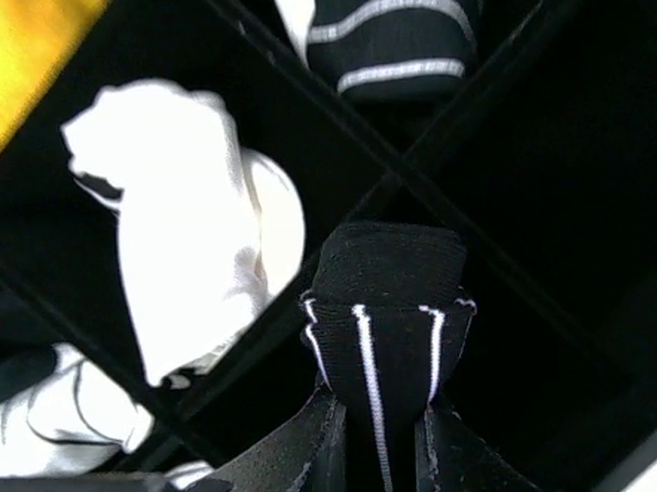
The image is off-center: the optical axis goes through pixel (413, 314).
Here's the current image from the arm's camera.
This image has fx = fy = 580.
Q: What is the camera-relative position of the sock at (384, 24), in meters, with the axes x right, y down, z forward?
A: [-0.007, -0.069, 0.137]
